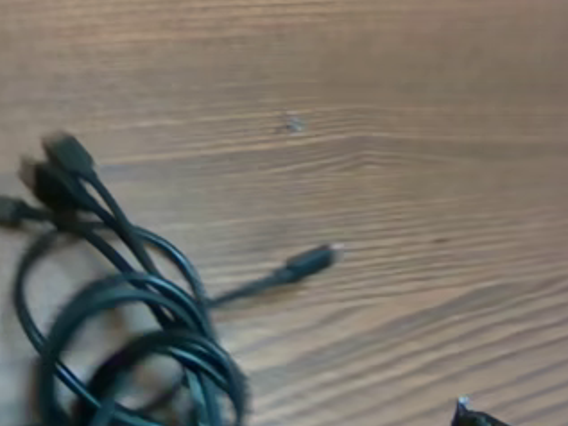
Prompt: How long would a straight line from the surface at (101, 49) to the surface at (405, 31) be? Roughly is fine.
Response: 22 cm

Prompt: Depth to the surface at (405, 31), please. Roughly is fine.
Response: 43 cm

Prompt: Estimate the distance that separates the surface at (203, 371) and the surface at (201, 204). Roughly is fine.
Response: 12 cm

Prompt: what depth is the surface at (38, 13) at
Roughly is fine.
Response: 32 cm

